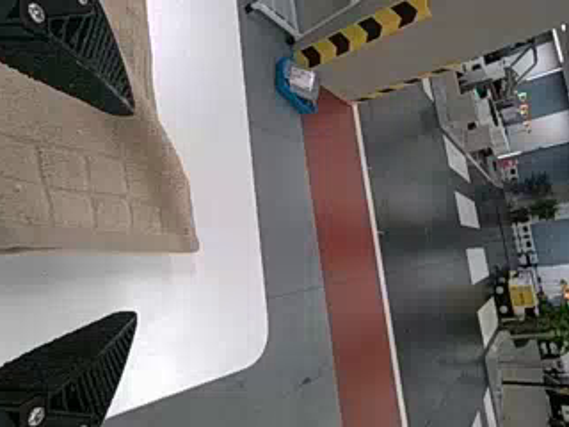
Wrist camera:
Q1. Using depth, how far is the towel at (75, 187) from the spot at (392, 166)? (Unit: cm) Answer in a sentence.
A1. In the real scene, the towel at (75, 187) and the spot at (392, 166) are separated by 359.7 cm, point to point.

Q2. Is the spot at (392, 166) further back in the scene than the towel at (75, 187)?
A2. yes

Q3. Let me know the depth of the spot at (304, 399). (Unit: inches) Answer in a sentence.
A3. The distance between the lens and the spot at (304, 399) is 70.1 in.

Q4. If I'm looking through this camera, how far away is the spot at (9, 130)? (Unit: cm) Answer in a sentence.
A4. From where the picture was taken, the spot at (9, 130) is about 22.7 cm away.

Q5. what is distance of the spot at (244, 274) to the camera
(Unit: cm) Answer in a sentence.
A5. From the lens, the spot at (244, 274) is about 39.5 cm away.

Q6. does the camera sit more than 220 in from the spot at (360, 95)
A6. no

